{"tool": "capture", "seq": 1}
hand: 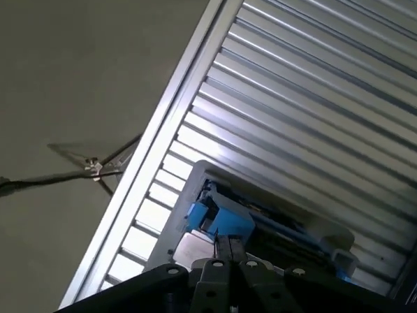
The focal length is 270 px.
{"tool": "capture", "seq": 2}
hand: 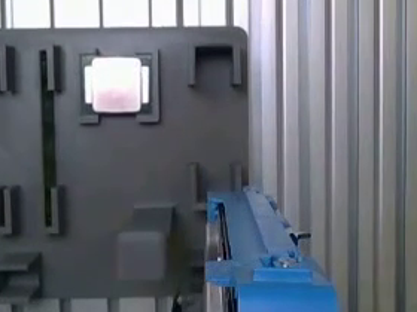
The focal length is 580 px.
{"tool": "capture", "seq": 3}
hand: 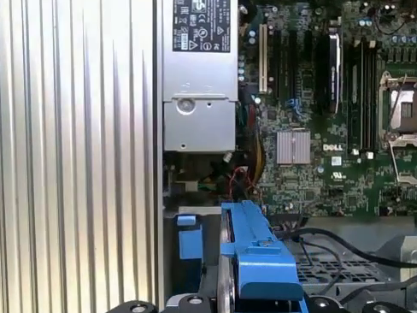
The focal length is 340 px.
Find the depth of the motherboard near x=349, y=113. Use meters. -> 0.442 m
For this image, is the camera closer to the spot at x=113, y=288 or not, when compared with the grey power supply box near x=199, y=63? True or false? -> false
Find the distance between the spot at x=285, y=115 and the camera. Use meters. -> 0.443 m
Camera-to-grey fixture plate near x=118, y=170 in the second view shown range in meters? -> 0.466 m
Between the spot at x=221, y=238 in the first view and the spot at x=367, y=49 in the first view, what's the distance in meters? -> 0.318 m
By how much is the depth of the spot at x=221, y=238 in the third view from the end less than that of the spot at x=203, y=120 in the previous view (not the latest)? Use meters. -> 0.320 m
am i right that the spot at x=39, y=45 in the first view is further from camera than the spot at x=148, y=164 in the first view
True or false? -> true
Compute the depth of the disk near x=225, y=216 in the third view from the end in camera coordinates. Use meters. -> 0.180 m
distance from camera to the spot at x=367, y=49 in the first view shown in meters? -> 0.333 m
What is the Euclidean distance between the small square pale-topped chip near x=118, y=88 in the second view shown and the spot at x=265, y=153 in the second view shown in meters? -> 0.130 m
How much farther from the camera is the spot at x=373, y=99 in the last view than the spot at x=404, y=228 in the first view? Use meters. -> 0.104 m
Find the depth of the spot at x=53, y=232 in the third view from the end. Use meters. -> 1.155 m
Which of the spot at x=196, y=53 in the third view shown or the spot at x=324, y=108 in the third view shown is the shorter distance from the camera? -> the spot at x=196, y=53 in the third view shown
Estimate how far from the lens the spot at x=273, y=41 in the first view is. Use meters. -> 0.336 m
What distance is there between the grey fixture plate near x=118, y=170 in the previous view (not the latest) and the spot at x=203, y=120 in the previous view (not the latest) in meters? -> 0.078 m
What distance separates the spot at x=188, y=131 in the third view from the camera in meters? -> 0.298 m
